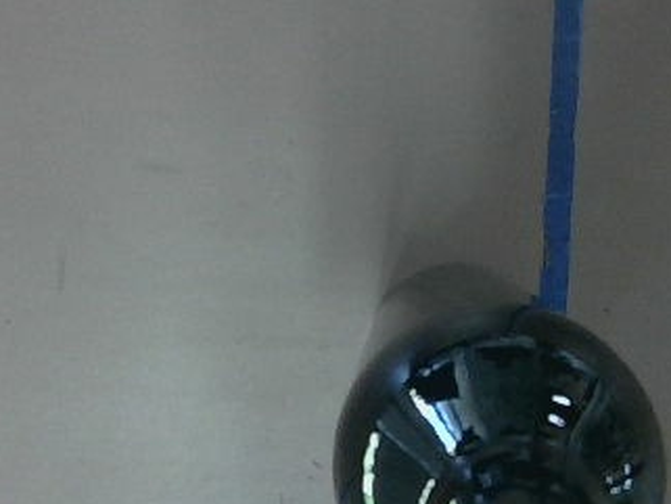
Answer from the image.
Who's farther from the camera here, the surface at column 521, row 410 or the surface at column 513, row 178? surface at column 513, row 178
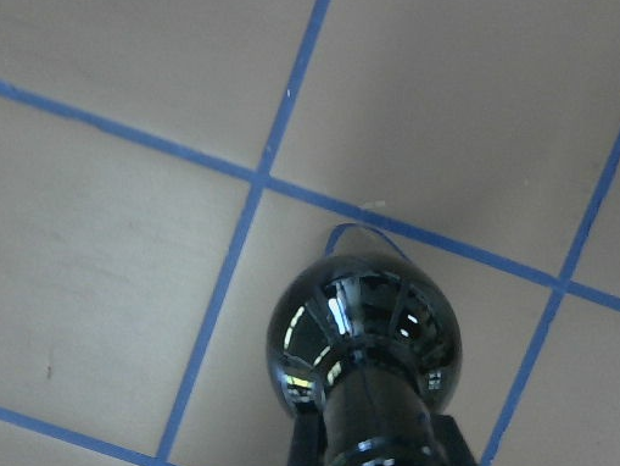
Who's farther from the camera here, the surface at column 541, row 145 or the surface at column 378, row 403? surface at column 541, row 145
